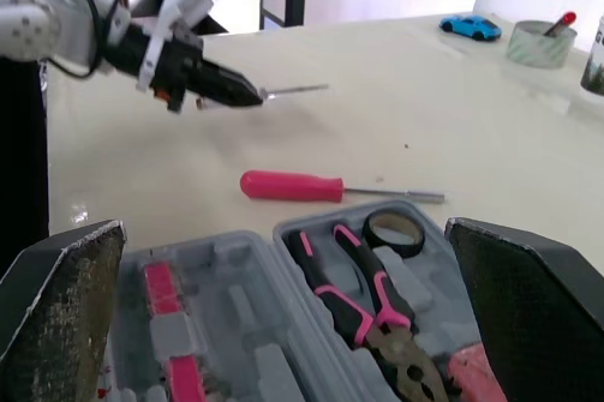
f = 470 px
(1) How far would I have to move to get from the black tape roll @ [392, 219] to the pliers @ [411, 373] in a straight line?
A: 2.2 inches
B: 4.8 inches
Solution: B: 4.8 inches
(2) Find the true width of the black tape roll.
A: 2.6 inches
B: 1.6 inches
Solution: B: 1.6 inches
